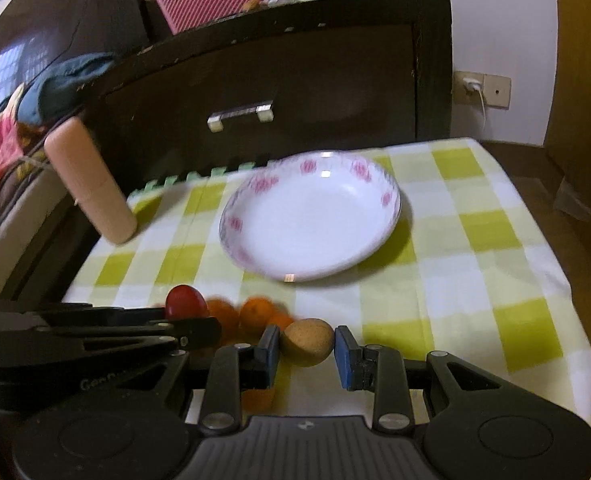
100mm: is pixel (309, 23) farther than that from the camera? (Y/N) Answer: Y
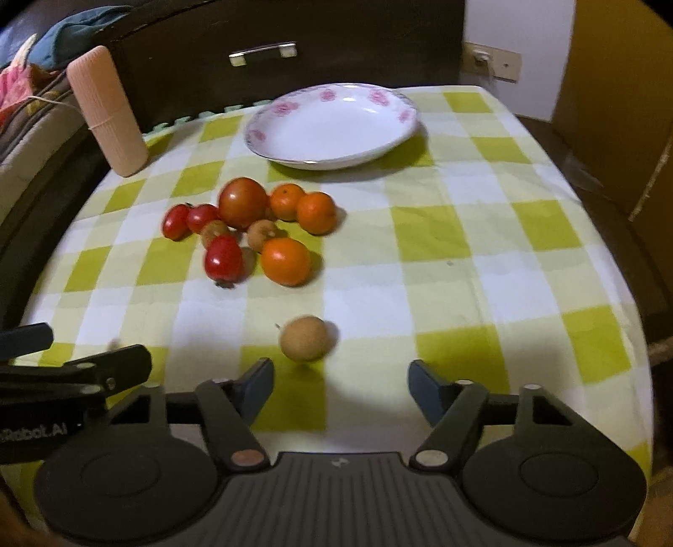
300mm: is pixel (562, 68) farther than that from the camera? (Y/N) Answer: Y
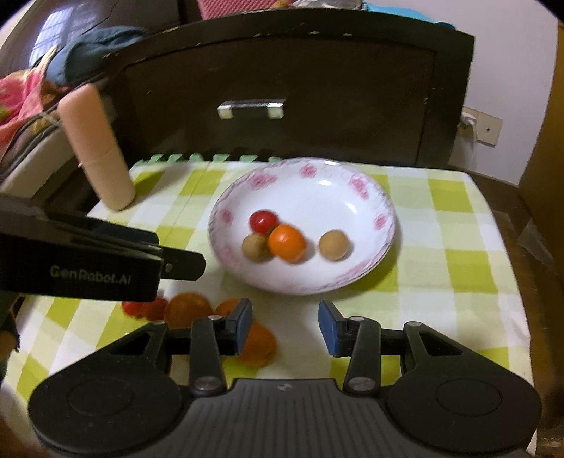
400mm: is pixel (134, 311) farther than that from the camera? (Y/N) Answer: N
